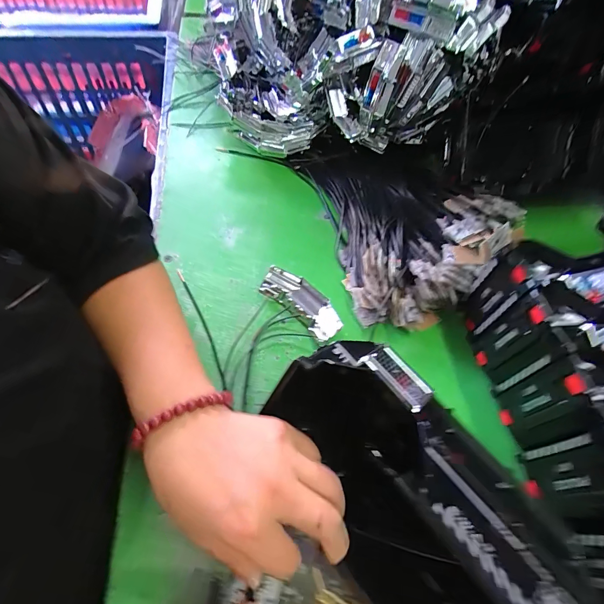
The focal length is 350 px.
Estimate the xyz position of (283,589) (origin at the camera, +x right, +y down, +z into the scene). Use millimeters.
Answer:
(-14, 209, 257)

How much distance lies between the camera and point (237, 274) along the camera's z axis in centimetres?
40.0

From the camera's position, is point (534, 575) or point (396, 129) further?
point (396, 129)

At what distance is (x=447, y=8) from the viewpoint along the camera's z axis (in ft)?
1.200

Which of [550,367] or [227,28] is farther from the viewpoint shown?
[227,28]

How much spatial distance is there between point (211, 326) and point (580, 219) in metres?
0.527

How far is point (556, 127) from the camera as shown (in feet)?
1.616

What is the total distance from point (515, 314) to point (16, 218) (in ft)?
1.200

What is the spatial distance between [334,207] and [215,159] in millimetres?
191

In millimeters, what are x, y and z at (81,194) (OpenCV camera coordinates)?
(-157, -77, 251)

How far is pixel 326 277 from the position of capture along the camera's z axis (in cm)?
40.6

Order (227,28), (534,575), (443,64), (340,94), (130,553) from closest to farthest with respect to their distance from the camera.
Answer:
(534,575) → (130,553) → (443,64) → (340,94) → (227,28)

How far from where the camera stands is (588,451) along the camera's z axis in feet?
0.777

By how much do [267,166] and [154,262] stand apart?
26.7 centimetres

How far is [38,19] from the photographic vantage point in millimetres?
754

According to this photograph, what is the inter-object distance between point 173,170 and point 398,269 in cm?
33.8

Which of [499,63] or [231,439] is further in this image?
[499,63]

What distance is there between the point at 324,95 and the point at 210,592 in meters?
0.539

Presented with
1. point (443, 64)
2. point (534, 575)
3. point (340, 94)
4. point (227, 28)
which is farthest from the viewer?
point (227, 28)

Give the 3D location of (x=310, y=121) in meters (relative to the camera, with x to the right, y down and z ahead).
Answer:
(0.011, -0.248, 0.485)

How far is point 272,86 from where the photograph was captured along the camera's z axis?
1.671 feet

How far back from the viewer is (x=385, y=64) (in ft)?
1.304

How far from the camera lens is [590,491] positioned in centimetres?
23.6
